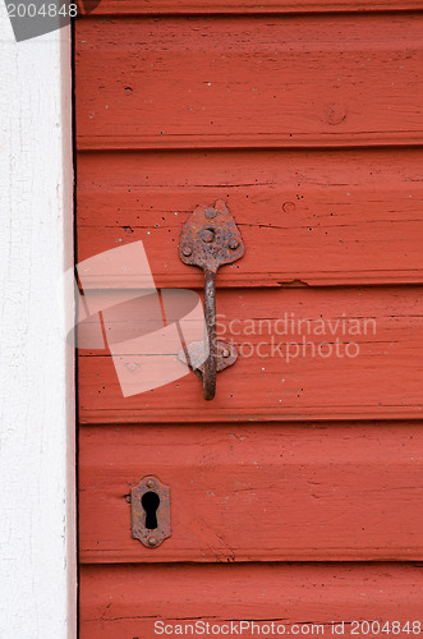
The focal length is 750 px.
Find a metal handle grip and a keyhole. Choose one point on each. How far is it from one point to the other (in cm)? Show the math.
Metal handle grip: at (210, 253), depth: about 70.7 cm
Keyhole: at (150, 509), depth: about 70.7 cm
Offset in the image plane: about 24.8 cm
Depth offset = 70.7 - 70.7 = 0.0 cm
Total distance = sqrt(offset in the image plane^2 + depth offset^2) = sqrt(24.8^2 + 0.0^2) = 24.8 cm
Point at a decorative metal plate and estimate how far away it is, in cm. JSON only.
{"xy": [142, 513], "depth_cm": 70.1}
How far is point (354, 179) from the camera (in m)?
0.72
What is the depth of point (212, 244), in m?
0.71
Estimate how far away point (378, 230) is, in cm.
71.6
